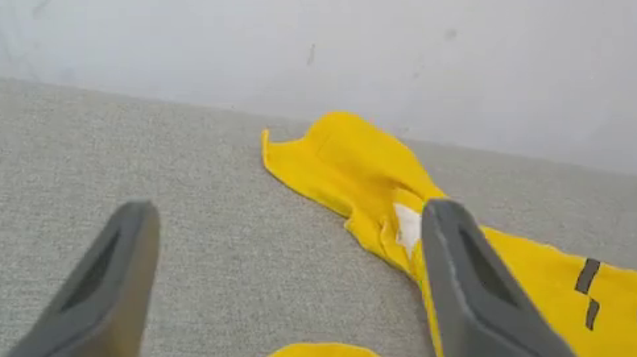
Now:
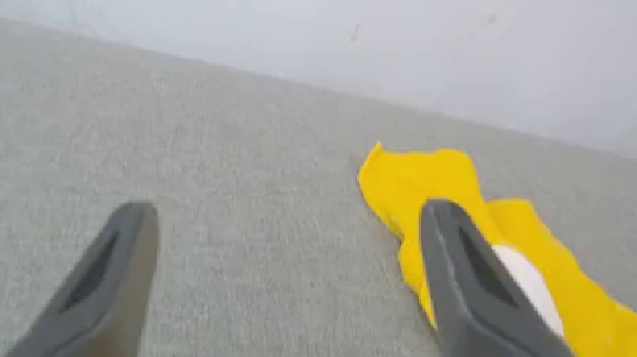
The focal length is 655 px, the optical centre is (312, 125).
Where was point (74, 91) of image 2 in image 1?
[1, 151]
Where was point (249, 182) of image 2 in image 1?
[203, 247]
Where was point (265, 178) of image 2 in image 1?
[221, 241]
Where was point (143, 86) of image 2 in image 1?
[80, 138]
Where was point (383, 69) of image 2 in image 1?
[342, 90]
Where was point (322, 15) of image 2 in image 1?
[275, 38]
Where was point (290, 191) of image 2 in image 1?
[249, 254]
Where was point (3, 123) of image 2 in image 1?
out of view
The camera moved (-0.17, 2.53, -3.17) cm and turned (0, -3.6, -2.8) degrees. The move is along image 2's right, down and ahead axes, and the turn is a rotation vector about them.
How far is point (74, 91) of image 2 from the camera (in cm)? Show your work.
In image 1: (1, 151)
Lens distortion: small
Without the rotation = (1, 151) rotated by (0, 3.6, 2.8) degrees = (49, 136)
Shift in y = 136 - 91 = 45 px
Pixels from centre = 136 - 125 = 11 px
Depth = (focal length × move down - pixels from centre × move ahead) / shift = (655 × 2.53 - 11 × (-3.17)) / 45 = (1657.15 - (-34.87)) / 45 = 1692.02 / 45 = 37.6 cm
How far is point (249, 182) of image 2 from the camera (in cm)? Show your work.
In image 1: (203, 247)
Lens distortion: small
Without the rotation = (203, 247) rotated by (0, 3.6, 2.8) degrees = (239, 242)
Shift in y = 242 - 182 = 60 px
Pixels from centre = 242 - 125 = 117 px
Depth = (focal length × move down - pixels from centre × move ahead) / shift = (655 × 2.53 - 117 × (-3.17)) / 60 = (1657.15 - (-370.89)) / 60 = 2028.04 / 60 = 33.8 cm
